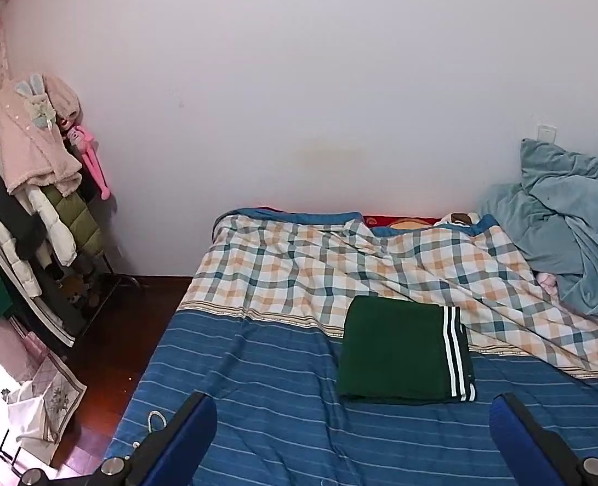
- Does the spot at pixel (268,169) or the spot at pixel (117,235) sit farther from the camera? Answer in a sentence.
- That's the spot at pixel (117,235).
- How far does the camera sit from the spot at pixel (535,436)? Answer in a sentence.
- The depth is 0.06 m.
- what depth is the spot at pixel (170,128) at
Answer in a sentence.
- I'd say 1.24 m.
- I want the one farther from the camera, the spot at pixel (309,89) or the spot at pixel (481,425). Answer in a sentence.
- It would be the spot at pixel (309,89).
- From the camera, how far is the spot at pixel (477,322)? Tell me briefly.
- 0.77 m, roughly.
